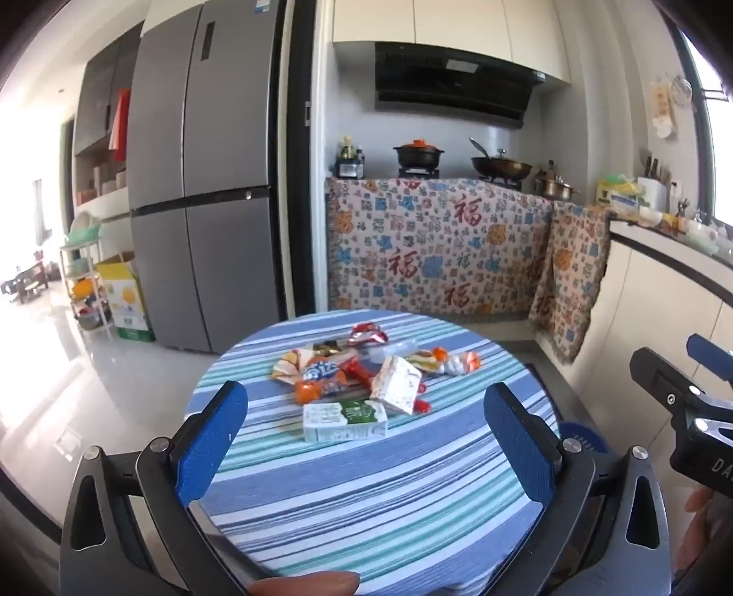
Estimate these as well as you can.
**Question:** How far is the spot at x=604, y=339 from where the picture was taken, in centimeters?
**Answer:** 76.1 centimeters

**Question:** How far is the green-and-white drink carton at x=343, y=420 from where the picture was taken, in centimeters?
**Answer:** 37.1 centimeters

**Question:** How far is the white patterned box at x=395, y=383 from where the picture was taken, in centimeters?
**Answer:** 41.9 centimeters

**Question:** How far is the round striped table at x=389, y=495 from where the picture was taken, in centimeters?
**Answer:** 30.1 centimeters

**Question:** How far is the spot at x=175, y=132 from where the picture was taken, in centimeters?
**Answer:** 85.5 centimeters

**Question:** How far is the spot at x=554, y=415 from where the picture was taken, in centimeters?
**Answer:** 40.0 centimeters

